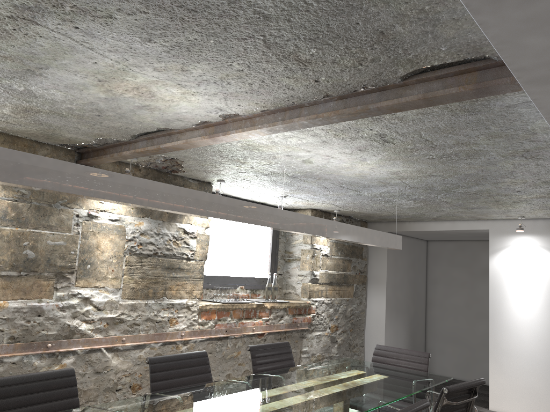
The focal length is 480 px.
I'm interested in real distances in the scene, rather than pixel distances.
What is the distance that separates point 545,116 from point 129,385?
3.27 m

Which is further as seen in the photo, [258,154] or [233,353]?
[233,353]

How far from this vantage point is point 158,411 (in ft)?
7.35

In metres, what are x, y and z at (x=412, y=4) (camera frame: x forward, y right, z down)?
(1.32, 0.38, -0.56)

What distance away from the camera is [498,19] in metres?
1.12

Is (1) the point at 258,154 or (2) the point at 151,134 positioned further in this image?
(1) the point at 258,154

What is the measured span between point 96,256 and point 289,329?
238cm

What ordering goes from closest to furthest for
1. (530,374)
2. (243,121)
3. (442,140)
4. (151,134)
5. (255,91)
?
1. (255,91)
2. (243,121)
3. (442,140)
4. (151,134)
5. (530,374)

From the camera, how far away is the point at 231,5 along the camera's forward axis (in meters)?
1.38

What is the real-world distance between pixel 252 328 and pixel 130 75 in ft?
10.6

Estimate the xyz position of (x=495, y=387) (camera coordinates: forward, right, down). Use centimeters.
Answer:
(532, 246, 203)

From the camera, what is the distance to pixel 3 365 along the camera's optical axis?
115 inches

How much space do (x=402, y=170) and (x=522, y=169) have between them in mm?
759

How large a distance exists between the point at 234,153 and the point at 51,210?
4.25 feet

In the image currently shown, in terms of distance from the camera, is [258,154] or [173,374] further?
[258,154]

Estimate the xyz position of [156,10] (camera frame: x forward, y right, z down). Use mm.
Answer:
(1435, -357, -590)

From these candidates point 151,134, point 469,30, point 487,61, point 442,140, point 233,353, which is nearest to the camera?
point 469,30

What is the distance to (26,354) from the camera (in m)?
2.97

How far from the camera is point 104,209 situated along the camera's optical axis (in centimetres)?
350

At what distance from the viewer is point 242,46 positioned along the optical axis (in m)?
1.63

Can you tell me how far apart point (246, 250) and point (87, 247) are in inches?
83.7

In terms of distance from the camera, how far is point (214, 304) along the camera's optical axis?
4.28 meters

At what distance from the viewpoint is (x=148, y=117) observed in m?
2.48
